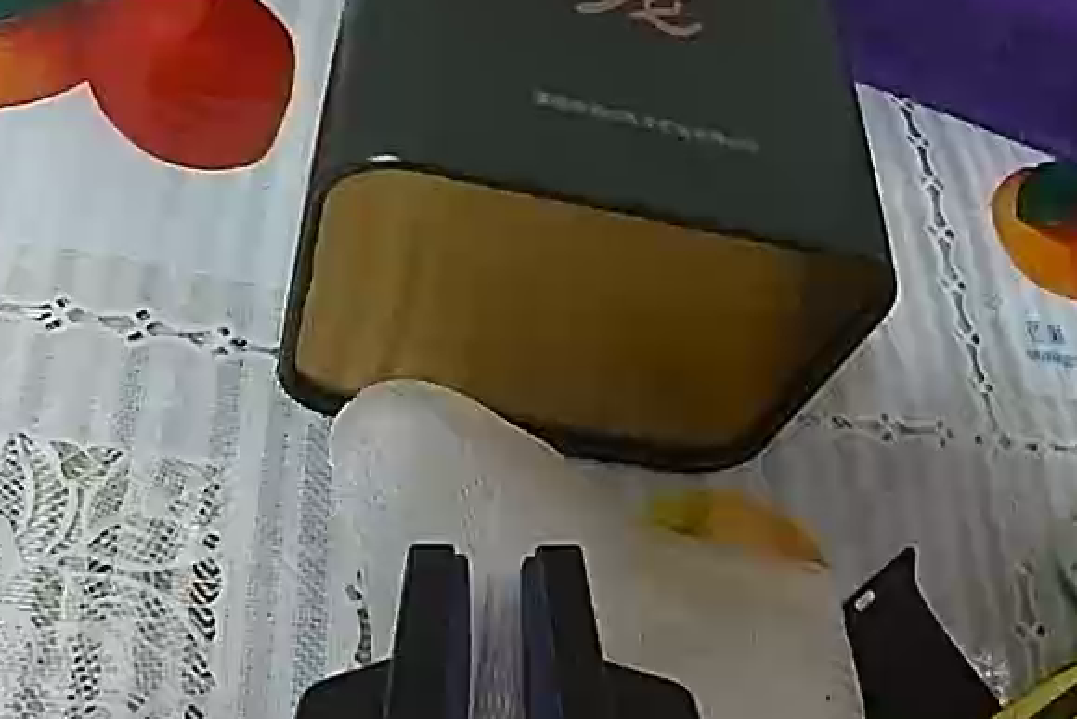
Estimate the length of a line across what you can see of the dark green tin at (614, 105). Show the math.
Actual size ≈ 7.6 cm
Endpoints: (333, 55), (869, 151)
Size in the image = sqrt((869 - 333)^2 + (151 - 55)^2) = 545 px
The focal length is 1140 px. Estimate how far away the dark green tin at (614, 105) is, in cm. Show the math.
Distance = focal length * actual size / size in the image = 1140 * 7.6 / 545 = 15.9 cm
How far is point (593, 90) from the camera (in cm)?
14.8
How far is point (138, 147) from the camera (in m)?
0.203
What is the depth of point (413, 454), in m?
0.162
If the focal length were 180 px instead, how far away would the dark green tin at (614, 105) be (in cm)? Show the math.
Distance = focal length * actual size / size in the image = 180 * 7.6 / 545 = 2.5 cm
